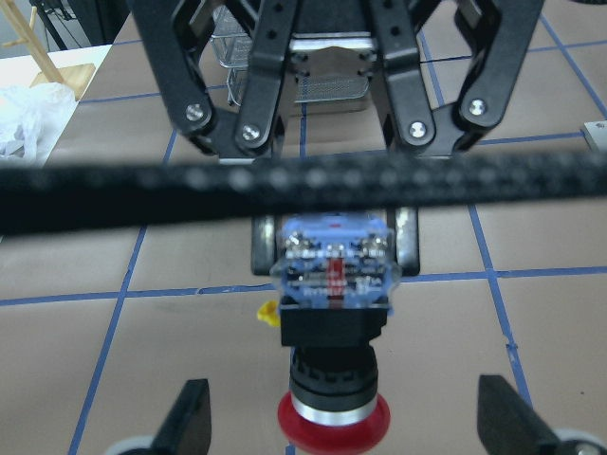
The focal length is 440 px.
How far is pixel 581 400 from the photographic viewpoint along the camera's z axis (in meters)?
0.44

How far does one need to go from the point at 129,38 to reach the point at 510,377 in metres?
1.07

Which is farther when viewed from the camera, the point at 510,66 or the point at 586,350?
the point at 586,350

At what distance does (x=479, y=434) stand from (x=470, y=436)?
332 millimetres

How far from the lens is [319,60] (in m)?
0.16

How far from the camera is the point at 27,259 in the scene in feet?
2.15

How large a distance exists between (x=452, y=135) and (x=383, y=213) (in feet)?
0.16

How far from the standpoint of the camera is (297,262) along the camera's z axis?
0.20 m

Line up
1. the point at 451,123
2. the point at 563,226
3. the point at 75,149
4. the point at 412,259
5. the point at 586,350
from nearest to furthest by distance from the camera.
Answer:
1. the point at 451,123
2. the point at 412,259
3. the point at 586,350
4. the point at 563,226
5. the point at 75,149

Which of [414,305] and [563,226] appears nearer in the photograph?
[414,305]

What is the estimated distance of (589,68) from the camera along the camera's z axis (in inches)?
29.86

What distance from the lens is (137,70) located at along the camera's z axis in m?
0.96

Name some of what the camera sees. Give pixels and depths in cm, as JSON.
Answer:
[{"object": "button", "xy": [332, 321], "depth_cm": 20.7}]

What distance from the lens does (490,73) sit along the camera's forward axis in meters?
0.15

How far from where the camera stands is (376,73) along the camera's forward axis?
0.16 meters

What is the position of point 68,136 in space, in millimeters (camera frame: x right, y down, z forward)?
(-454, -178, 840)

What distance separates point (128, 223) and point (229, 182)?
0.03 m

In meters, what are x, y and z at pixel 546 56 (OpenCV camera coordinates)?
(0.437, -0.314, 0.796)
